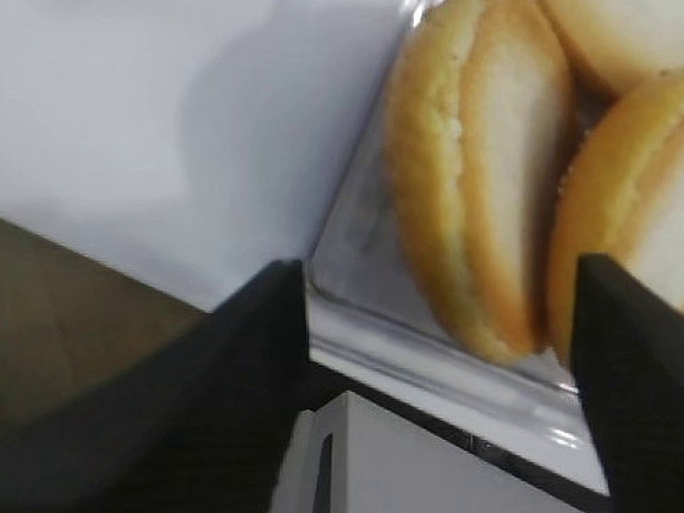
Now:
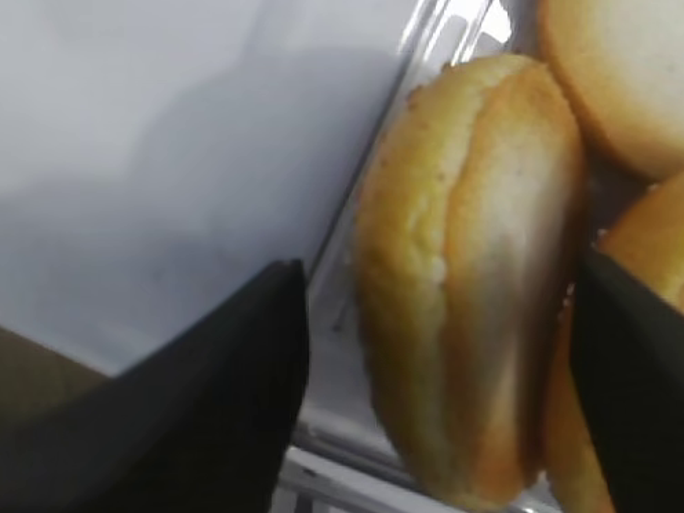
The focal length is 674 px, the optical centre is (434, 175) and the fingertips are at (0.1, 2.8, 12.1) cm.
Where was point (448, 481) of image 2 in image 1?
[468, 311]
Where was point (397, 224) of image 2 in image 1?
[422, 92]
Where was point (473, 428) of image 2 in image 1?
[489, 267]
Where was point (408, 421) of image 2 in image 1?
[434, 252]
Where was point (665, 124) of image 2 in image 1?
[640, 55]
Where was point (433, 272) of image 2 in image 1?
[452, 130]
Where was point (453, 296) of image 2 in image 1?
[468, 152]
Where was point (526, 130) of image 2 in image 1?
[520, 45]
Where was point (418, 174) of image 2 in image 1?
[436, 57]
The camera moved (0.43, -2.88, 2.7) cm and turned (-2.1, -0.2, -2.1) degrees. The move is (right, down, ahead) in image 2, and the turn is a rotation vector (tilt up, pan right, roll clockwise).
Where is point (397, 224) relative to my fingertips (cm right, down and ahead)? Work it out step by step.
Match in image 1: (422, 92)
Lens distortion: small
Corrected for the turn = (422, 92) rotated by (2.1, 0.2, 2.1) degrees = (428, 66)
Parallax in y = 66 - 224 = -158 px
Pixels from centre = 66 - 175 = -109 px
Depth = (focal length * move down - pixels from centre * move ahead) / parallax = (674 * (-2.88) - (-109) * 2.7) / (-158) = (-1941.12 - (-294.3)) / (-158) = -1646.82 / (-158) = 10.4 cm
Right of the camera = (x - centre x) * depth / focal length = (397 - 434) * 10.4 / 674 = -0.6 cm
Down from the camera = (y - centre y) * depth / focal length = (224 - 175) * 10.4 / 674 = 0.8 cm
From the fingertips = (right, down, depth) - fingertips = (-0.6, 0.8, 10.4) - (0.1, 2.8, 12.1) = (-0.7, -2.0, -1.7) cm
Between the fingers? no
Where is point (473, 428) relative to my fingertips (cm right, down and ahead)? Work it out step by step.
Match in image 1: (489, 267)
Lens distortion: small
Corrected for the turn = (489, 267) rotated by (2.1, 0.2, 2.1) degrees = (488, 244)
Parallax in y = 244 - 428 = -184 px
Pixels from centre = 244 - 175 = 69 px
Depth = (focal length * move down - pixels from centre * move ahead) / parallax = (674 * (-2.88) - 69 * 2.7) / (-184) = (-1941.12 - 186.3) / (-184) = -2127.42 / (-184) = 11.6 cm
Right of the camera = (x - centre x) * depth / focal length = (473 - 434) * 11.6 / 674 = 0.7 cm
Down from the camera = (y - centre y) * depth / focal length = (428 - 175) * 11.6 / 674 = 4.4 cm
From the fingertips = (right, down, depth) - fingertips = (0.7, 4.4, 11.6) - (0.1, 2.8, 12.1) = (0.6, 1.6, -0.5) cm
Between the fingers? maybe
